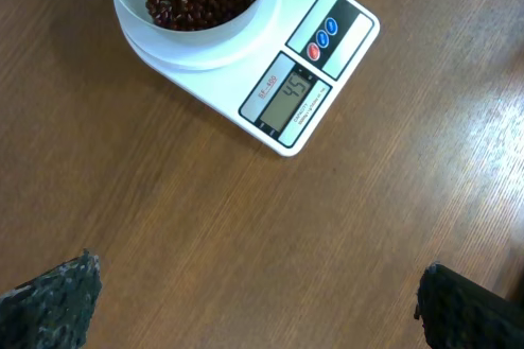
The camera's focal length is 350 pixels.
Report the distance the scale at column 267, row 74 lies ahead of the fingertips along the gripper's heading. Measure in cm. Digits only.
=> 22.7
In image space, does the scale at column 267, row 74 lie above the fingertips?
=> yes
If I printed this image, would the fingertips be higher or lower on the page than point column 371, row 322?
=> higher
